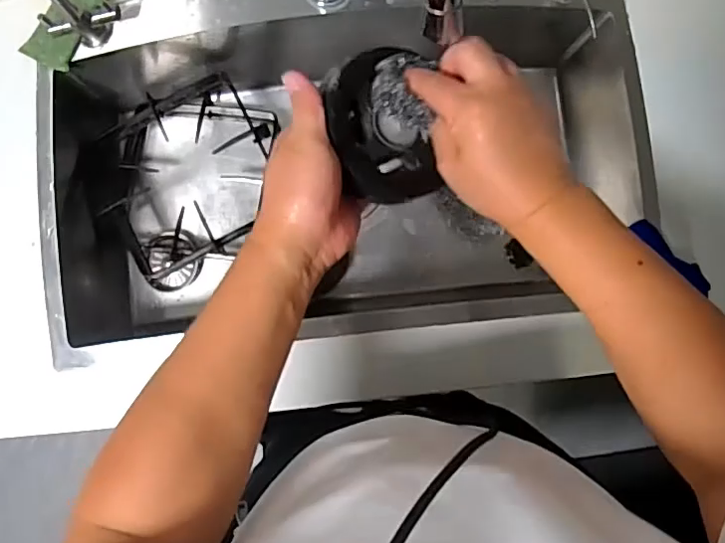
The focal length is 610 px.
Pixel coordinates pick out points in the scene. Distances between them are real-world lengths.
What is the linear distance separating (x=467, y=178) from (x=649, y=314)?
0.513 ft

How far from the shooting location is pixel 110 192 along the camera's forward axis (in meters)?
0.81

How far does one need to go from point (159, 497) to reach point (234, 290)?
146 millimetres

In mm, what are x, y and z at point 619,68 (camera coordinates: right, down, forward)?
(316, -267, 694)

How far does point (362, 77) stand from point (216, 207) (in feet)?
1.54

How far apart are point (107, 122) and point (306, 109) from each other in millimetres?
485

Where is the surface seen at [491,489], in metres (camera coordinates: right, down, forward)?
(0.073, 0.122, 0.324)

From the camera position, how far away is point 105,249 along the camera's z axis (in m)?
0.82

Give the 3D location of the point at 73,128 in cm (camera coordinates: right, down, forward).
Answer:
(-38.0, -20.0, 73.3)

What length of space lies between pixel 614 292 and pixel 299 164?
0.752 ft

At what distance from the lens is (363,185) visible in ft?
1.45

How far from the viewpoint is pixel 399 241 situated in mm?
875

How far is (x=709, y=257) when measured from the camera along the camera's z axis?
2.161ft

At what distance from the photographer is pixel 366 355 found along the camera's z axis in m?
0.66

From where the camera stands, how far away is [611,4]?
695 millimetres

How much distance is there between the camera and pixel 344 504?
34.6 centimetres

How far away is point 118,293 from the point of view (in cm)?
82.4
